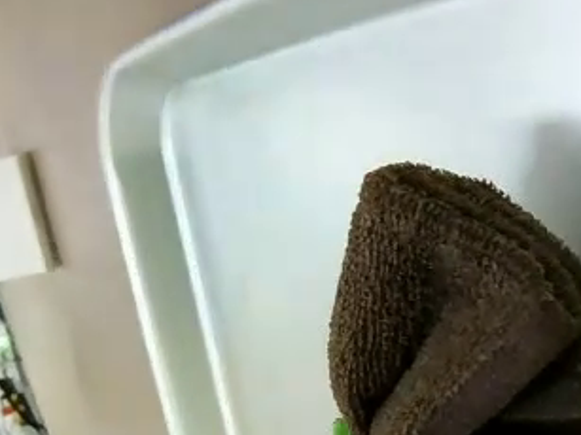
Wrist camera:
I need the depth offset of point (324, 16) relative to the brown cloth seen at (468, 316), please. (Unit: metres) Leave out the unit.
0.070
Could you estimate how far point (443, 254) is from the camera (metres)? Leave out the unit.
0.114
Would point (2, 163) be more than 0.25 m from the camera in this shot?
Yes
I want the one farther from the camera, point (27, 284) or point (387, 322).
point (27, 284)
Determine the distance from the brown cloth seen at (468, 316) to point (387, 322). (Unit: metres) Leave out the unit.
0.015
